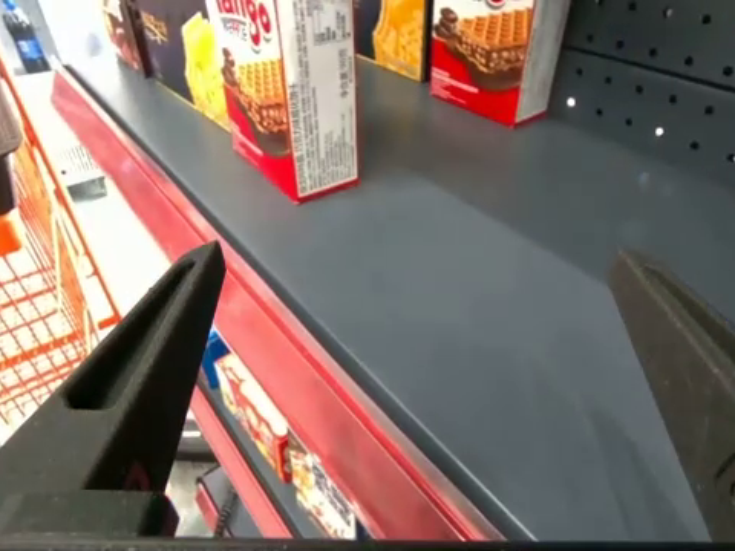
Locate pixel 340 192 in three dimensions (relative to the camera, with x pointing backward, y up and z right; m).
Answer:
(-0.270, 0.045, -0.014)

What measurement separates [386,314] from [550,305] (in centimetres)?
6.8

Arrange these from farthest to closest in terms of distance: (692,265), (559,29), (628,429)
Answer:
(559,29), (692,265), (628,429)

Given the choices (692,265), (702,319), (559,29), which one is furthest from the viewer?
(559,29)

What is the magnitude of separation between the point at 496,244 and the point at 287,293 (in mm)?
100

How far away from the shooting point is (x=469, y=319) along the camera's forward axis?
0.20m

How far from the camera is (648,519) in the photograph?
0.446ft

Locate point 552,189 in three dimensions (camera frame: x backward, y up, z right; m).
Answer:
(-0.271, 0.048, 0.102)

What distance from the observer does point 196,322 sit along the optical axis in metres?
0.10

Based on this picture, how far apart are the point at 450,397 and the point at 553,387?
0.119 feet

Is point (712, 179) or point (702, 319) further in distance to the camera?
point (712, 179)

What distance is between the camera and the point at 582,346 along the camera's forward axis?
18.6 cm

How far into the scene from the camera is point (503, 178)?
0.28 metres

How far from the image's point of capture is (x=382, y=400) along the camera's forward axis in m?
0.17

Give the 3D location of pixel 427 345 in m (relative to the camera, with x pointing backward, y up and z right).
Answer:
(-0.188, -0.026, 0.023)

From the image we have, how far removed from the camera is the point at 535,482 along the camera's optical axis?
0.15 meters

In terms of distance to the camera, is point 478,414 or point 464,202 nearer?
point 478,414

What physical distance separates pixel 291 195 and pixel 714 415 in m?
0.21

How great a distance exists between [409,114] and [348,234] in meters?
0.15

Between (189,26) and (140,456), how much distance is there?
314 mm

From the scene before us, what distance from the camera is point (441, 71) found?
0.36 m

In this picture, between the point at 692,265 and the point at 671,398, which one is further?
the point at 692,265

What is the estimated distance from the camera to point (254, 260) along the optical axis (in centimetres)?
22.6
